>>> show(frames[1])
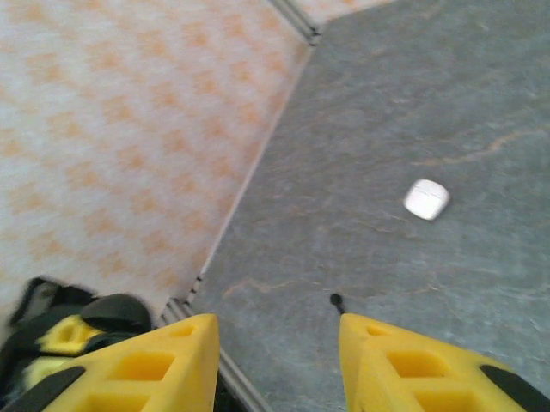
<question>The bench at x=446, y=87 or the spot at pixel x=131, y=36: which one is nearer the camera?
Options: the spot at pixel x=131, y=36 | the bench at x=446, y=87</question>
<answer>the bench at x=446, y=87</answer>
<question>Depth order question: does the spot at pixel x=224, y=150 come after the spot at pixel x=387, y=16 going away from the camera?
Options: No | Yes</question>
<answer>Yes</answer>
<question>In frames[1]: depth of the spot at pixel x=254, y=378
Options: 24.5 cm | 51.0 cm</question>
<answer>51.0 cm</answer>
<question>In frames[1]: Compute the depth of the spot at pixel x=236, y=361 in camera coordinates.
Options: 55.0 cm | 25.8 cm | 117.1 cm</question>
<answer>55.0 cm</answer>
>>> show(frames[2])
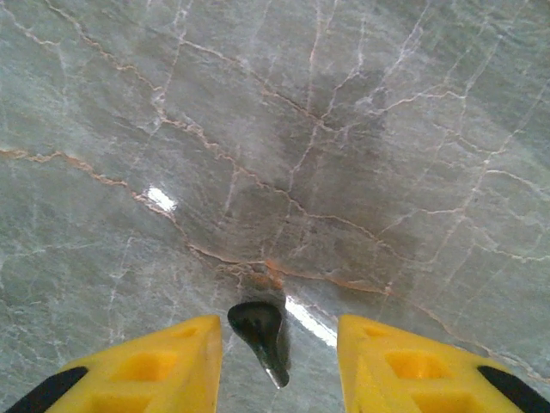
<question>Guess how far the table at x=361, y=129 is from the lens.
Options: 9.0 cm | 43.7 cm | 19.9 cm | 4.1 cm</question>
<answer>9.0 cm</answer>
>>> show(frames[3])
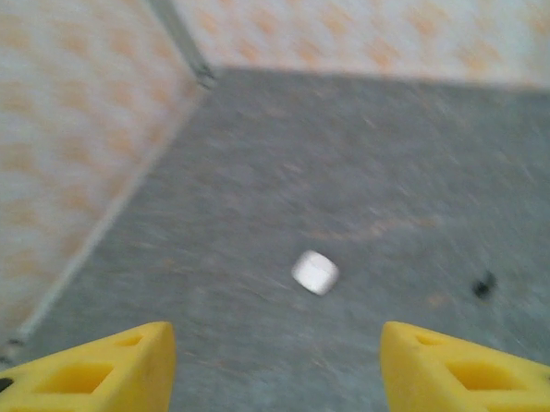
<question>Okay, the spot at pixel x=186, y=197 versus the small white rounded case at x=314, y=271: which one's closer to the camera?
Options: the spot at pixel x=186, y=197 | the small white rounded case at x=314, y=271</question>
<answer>the small white rounded case at x=314, y=271</answer>
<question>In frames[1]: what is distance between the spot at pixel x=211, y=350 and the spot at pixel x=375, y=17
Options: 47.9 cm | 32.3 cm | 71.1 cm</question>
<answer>71.1 cm</answer>
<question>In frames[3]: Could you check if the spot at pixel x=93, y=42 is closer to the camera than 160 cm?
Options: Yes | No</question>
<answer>Yes</answer>
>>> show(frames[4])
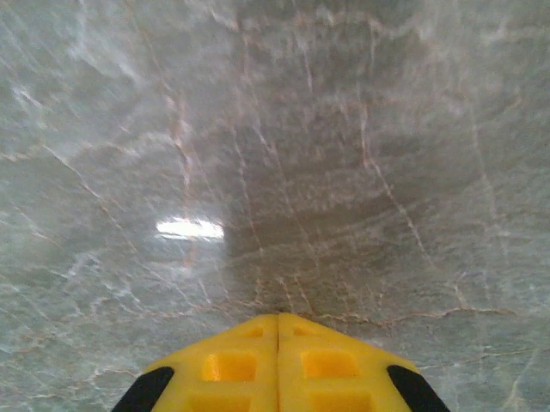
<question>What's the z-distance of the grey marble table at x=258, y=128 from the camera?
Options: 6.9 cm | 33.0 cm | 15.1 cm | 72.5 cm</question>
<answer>6.9 cm</answer>
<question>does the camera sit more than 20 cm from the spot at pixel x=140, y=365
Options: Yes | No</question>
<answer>No</answer>
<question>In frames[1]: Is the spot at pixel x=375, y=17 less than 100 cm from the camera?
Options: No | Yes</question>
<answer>Yes</answer>
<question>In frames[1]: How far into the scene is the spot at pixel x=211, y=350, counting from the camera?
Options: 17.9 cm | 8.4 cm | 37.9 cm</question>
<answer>8.4 cm</answer>
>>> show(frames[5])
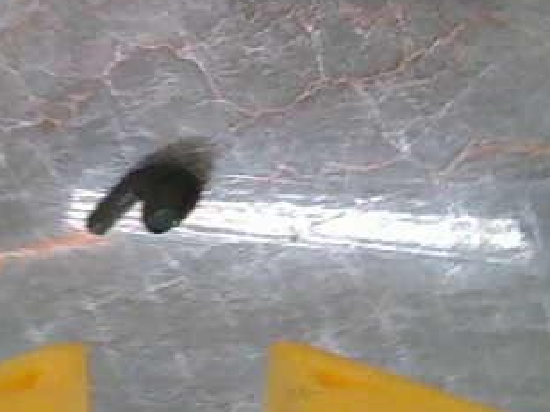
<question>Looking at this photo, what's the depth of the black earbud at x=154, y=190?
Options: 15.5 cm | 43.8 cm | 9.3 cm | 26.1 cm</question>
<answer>15.5 cm</answer>
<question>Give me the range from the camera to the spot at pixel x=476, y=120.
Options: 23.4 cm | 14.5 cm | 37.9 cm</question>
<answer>14.5 cm</answer>
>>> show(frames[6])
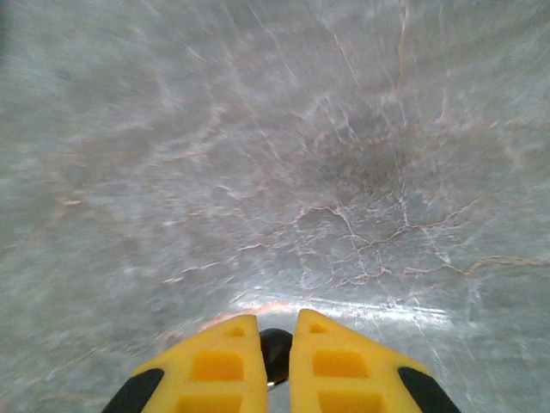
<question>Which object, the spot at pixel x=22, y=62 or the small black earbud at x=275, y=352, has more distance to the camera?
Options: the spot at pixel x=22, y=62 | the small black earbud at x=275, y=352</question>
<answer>the spot at pixel x=22, y=62</answer>
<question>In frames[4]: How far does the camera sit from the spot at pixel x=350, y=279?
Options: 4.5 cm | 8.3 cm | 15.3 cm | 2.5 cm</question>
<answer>8.3 cm</answer>
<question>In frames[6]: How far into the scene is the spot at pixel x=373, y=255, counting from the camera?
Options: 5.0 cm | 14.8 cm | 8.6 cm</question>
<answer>14.8 cm</answer>
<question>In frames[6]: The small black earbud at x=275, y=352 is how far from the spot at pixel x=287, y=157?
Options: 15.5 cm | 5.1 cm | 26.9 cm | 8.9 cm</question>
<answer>8.9 cm</answer>
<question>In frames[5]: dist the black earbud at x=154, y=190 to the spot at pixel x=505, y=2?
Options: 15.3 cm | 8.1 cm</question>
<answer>8.1 cm</answer>
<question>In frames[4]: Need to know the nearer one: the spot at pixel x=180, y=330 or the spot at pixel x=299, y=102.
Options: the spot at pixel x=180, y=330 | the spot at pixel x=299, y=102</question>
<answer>the spot at pixel x=299, y=102</answer>
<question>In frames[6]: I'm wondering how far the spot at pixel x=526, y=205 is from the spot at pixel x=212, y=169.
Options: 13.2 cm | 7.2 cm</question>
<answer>13.2 cm</answer>
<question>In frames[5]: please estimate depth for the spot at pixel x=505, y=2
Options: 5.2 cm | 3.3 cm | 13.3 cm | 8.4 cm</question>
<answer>13.3 cm</answer>
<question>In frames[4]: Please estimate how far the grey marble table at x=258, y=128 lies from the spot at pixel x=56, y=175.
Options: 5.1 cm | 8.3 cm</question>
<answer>5.1 cm</answer>
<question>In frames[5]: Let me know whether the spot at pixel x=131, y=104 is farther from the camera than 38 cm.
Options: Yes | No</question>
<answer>No</answer>
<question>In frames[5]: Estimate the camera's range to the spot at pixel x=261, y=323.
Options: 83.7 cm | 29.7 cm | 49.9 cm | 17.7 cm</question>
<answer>17.7 cm</answer>
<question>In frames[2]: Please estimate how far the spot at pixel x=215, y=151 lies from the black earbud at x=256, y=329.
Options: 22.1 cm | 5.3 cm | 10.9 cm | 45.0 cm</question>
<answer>5.3 cm</answer>
